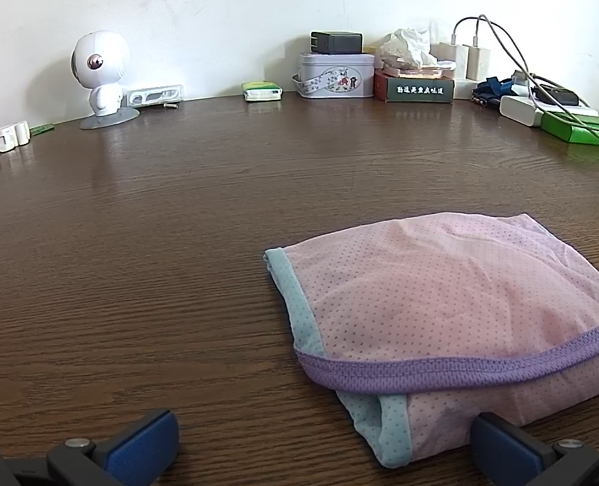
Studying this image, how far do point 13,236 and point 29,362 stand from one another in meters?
0.16

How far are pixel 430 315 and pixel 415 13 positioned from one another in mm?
665

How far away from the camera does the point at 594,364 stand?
0.14m

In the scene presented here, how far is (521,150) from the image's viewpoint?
44.3 cm

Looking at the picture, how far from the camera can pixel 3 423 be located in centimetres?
15.2

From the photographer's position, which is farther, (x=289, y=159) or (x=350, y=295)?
(x=289, y=159)

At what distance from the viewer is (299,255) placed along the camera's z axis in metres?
0.22

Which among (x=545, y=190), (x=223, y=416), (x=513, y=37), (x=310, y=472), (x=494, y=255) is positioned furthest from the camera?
(x=513, y=37)

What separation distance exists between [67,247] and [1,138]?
0.39 m

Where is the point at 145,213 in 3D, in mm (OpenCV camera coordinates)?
(-109, -23, 315)

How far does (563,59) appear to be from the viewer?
28.38 inches

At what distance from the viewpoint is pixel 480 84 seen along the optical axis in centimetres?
64.1

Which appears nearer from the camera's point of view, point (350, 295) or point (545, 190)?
point (350, 295)

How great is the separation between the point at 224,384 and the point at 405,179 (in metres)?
0.24

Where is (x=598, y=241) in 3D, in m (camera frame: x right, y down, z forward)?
(0.207, -0.007, 0.272)

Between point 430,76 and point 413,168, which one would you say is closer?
point 413,168

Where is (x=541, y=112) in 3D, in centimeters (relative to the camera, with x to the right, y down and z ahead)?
(30.8, -18.0, 52.3)

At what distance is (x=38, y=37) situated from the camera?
1.922ft

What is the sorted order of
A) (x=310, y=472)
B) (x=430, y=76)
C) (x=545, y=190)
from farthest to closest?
(x=430, y=76) → (x=545, y=190) → (x=310, y=472)

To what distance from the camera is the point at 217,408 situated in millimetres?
163

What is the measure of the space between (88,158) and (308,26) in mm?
398

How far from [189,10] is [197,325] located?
583 millimetres

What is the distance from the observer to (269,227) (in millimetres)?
288
